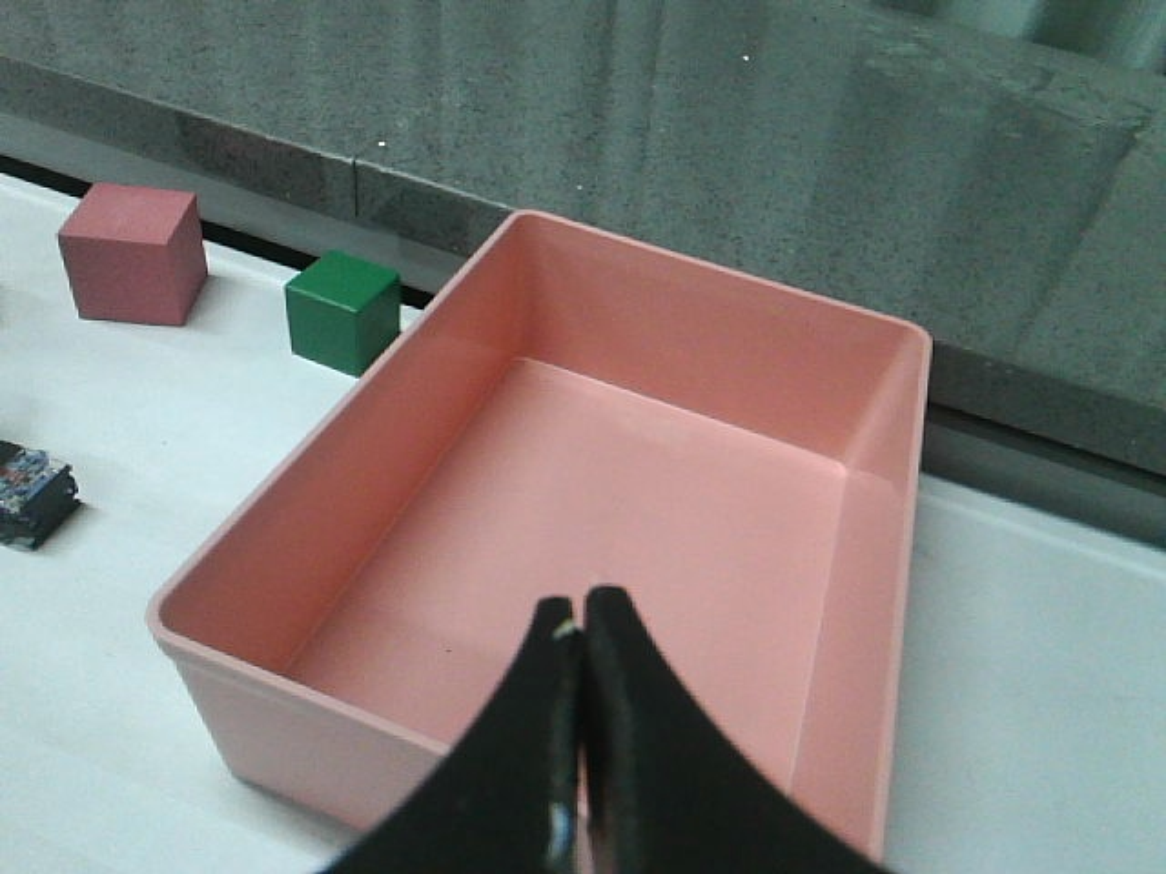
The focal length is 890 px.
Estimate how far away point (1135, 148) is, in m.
0.747
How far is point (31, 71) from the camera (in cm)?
57.6
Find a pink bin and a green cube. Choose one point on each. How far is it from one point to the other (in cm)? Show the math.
Pink bin: pixel (685, 432), depth ≈ 53.4 cm
Green cube: pixel (347, 299), depth ≈ 51.3 cm
Offset in the image plane ≈ 21.0 cm
Depth offset = 53.4 - 51.3 = 2.1 cm
Total distance = sqrt(offset in the image plane^2 + depth offset^2) = sqrt(21.0^2 + 2.1^2) = 21.1 cm
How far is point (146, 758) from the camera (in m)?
0.352
